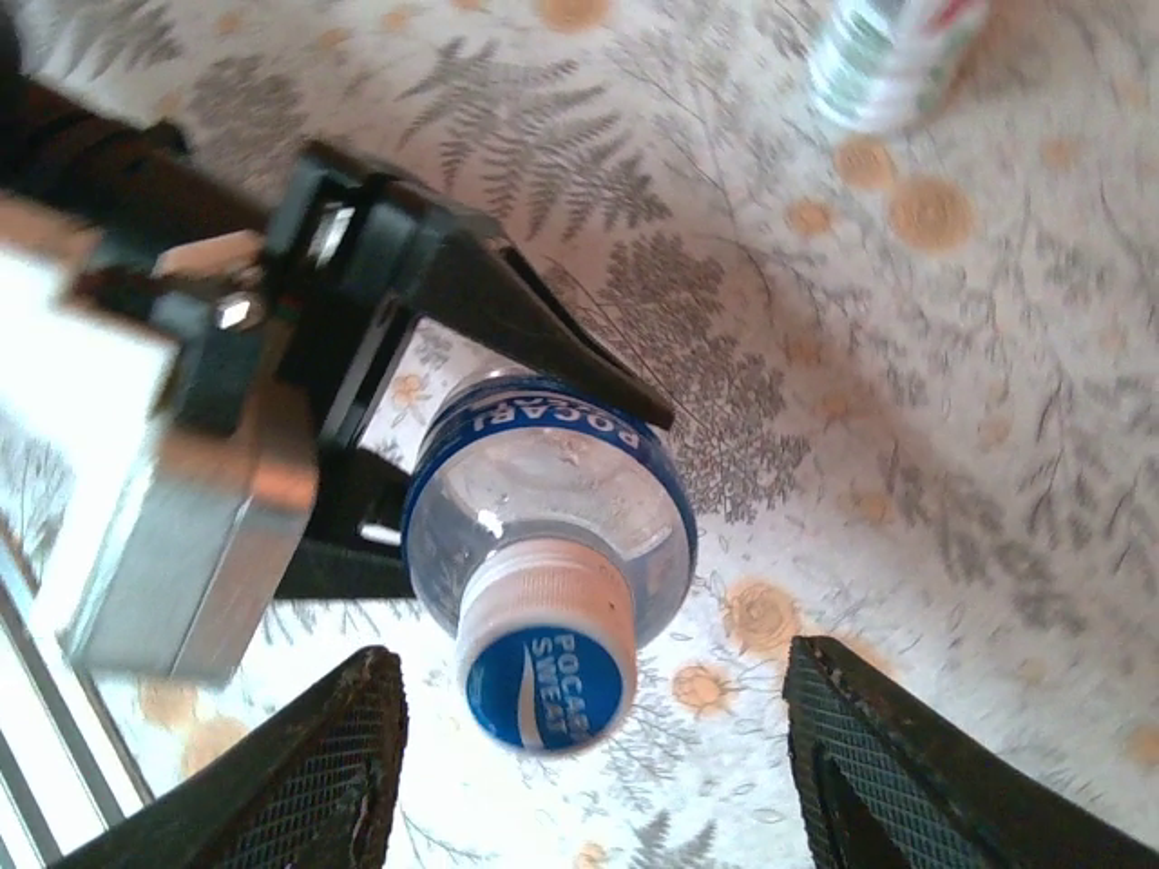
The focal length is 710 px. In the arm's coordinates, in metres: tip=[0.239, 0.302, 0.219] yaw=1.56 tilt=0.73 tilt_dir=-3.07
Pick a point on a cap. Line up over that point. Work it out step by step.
Cap: pixel (545, 650)
Going straight down, the gripper lands at: (602, 671)
Gap right in the picture ≈ -0.008 m
Gap up in the picture ≈ 0.003 m
Picture right, in the arm's axes = (cos(yaw), sin(yaw)) = (cos(1.56), sin(1.56)) = (0.011, 1.000)
Picture up, in the arm's axes = (-sin(yaw), cos(yaw)) = (-1.000, 0.011)
Move = gap right * picture right + gap up * picture up = -0.008 * (0.011, 1.000) + 0.003 * (-1.000, 0.011) = (-0.003, -0.008) m
Goal = tip + move = (0.239, 0.302) + (-0.003, -0.008) = (0.236, 0.294) m
Distance to move = sqrt((-0.003)^2 + (-0.008)^2) = 0.009 m
Already lined up (within 0.02 m)? 0.009 < 0.02, so yes
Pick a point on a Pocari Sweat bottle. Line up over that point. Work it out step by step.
Pocari Sweat bottle: pixel (549, 525)
Going straight down, the gripper lands at: (602, 671)
Gap right in the picture ≈ -0.010 m
Gap up in the picture ≈ 0.025 m
Picture right, in the arm's axes = (cos(yaw), sin(yaw)) = (cos(1.56), sin(1.56)) = (0.011, 1.000)
Picture up, in the arm's axes = (-sin(yaw), cos(yaw)) = (-1.000, 0.011)
Move = gap right * picture right + gap up * picture up = -0.010 * (0.011, 1.000) + 0.025 * (-1.000, 0.011) = (-0.025, -0.010) m
Goal = tip + move = (0.239, 0.302) + (-0.025, -0.010) = (0.214, 0.292) m
Distance to move = sqrt((-0.025)^2 + (-0.010)^2) = 0.027 m
Already lined up (within 0.02 m)? 0.027 >= 0.02, so no
